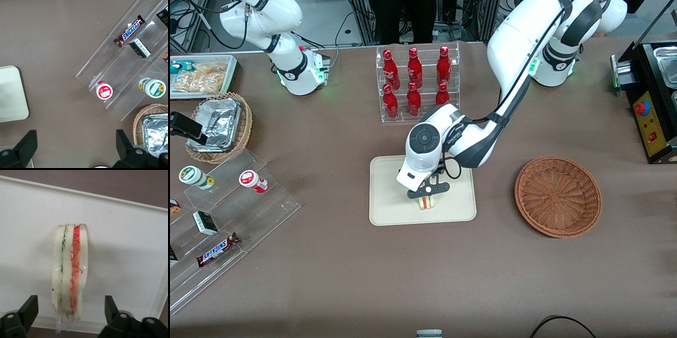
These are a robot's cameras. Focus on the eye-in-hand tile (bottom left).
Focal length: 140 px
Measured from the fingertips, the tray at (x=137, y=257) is 15.6 centimeters away.
